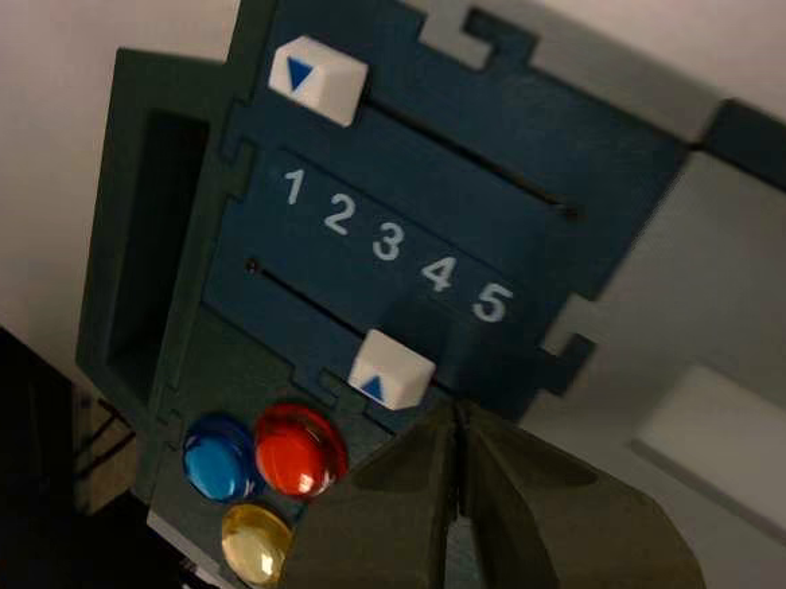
In this image, which is closer: the red btn near (299, 452) or the top slider near (319, 82)?
a: the top slider
b: the red btn
=> a
4 cm wide hole, the bottom slider near (392, 371) pass or not
a: Yes
b: No
=> a
open gripper how much for the top slider near (319, 82)?
=> 2.0 cm.
Range to the bottom slider near (392, 371)?
a: 9.3 cm
b: 14.0 cm
=> b
